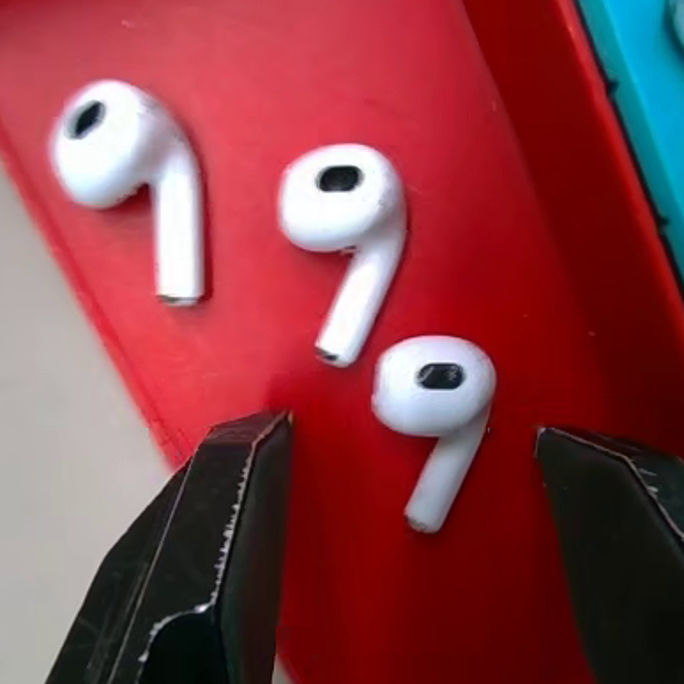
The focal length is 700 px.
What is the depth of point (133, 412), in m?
0.107
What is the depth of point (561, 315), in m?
0.109
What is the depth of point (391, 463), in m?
0.110
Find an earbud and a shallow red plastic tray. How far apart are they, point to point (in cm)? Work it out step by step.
Earbud: pixel (117, 142), depth ~ 9.6 cm
Shallow red plastic tray: pixel (467, 76), depth ~ 10.4 cm
Gap across the image ~ 5.1 cm
Depth gap = 10.4 - 9.6 = 0.8 cm
Distance = sqrt(gap across the image**2 + depth gap**2) = sqrt(5.1**2 + 0.8**2) = 5.2 cm
